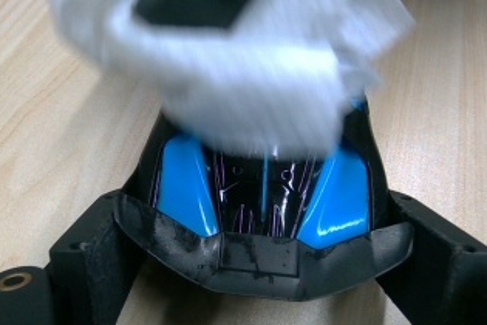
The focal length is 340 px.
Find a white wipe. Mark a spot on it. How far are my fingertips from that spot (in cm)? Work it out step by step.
Where the fingertips would meet: at (251, 208), depth ≈ 11.4 cm
White wipe: at (257, 81), depth ≈ 6.8 cm
Forward = object depth - fingertip depth = 6.8 - 11.4 = -4.6 cm
Right of the fingertips ≈ -0.3 cm
Down from the fingertips ≈ -2.9 cm
Total distance = √(forward² + right² + down²) = √((-4.6)² + (-0.3)² + (-2.9)²) = 5.4 cm
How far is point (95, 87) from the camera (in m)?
0.137
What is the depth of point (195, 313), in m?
0.098
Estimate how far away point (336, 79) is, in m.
0.068
